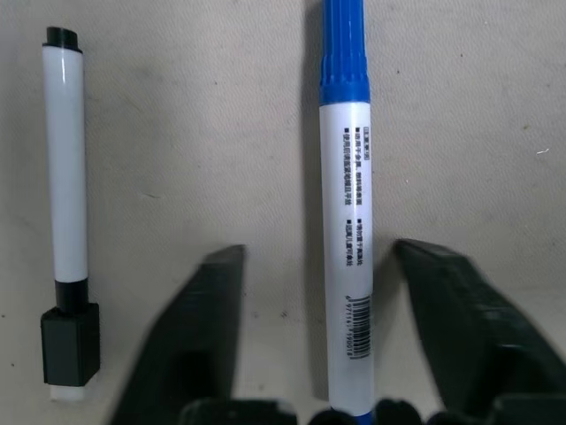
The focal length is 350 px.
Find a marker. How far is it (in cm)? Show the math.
Position in the image: (345, 81)
Edge pixels: (323, 212), (372, 211)
Apparent size = √((372 − 323)² + (212 − 211)²) = 49 px
Physical size ≈ 1.4 cm
Depth = focal length × physical size / apparent size = 350 × 1.4 / 49 = 10.0 cm
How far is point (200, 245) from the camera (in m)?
0.110
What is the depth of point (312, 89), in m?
0.101
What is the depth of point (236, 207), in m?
0.108
